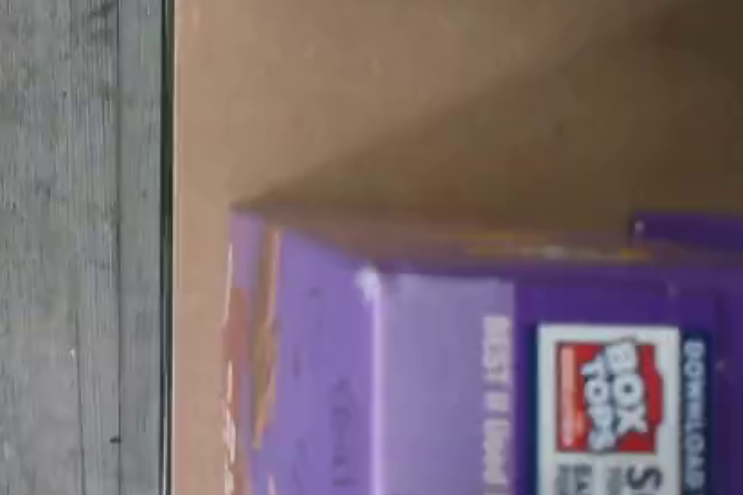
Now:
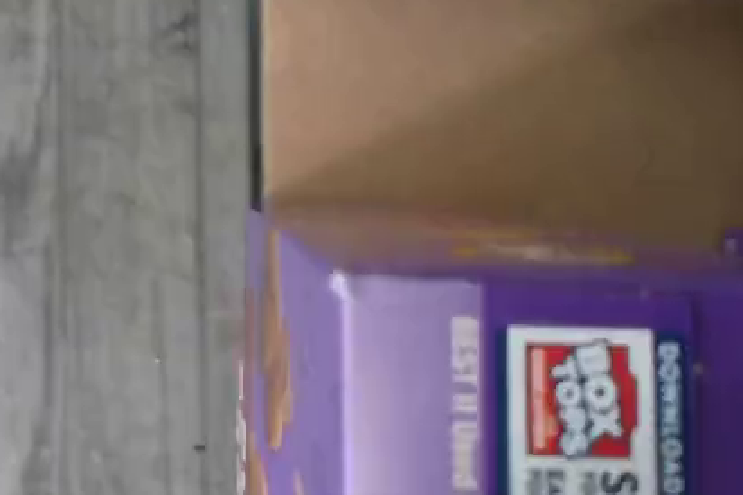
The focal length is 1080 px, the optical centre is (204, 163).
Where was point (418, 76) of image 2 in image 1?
[329, 60]
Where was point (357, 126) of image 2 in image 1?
[267, 110]
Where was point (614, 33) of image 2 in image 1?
[523, 19]
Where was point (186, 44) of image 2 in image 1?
[105, 30]
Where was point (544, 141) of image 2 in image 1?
[454, 126]
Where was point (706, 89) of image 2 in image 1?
[614, 76]
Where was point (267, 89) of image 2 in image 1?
[177, 71]
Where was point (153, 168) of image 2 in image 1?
[72, 157]
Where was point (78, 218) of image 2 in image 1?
out of view
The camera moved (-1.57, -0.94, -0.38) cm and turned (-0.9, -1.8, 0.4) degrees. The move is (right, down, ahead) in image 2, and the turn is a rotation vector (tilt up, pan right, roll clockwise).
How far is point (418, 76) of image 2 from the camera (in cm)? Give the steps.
Match in image 1: (329, 60)
Lens distortion: small
With the camera's turn undone = (329, 60) rotated by (0.9, 1.8, -0.4) degrees = (363, 41)
Shift in x = 363 − 418 = -55 px
Pixels from centre = 363 − 204 = 159 px
Depth = (focal length × move right − pixels from centre × move ahead) / shift = (1080 × (-1.57) − 159 × (-0.38)) / (-55) = (-1695.6 − (-60.42)) / (-55) = -1635.18 / (-55) = 29.7 cm
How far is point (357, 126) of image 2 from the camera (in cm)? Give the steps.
Match in image 1: (267, 110)
Lens distortion: small
With the camera's turn undone = (267, 110) rotated by (0.9, 1.8, -0.4) degrees = (301, 92)
Shift in x = 301 − 357 = -56 px
Pixels from centre = 301 − 204 = 97 px
Depth = (focal length × move right − pixels from centre × move ahead) / shift = (1080 × (-1.57) − 97 × (-0.38)) / (-56) = (-1695.6 − (-36.86)) / (-56) = -1658.74 / (-56) = 29.6 cm
